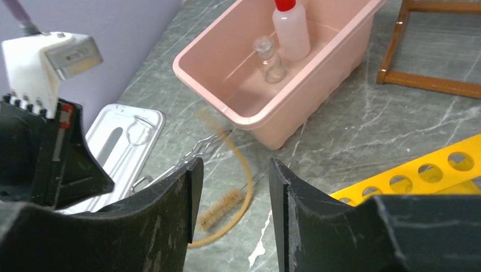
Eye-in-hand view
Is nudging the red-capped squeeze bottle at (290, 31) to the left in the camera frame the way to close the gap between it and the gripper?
yes
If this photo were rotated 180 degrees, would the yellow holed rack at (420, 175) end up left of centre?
yes
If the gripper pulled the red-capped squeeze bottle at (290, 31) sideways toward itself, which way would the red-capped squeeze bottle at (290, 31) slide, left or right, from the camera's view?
left
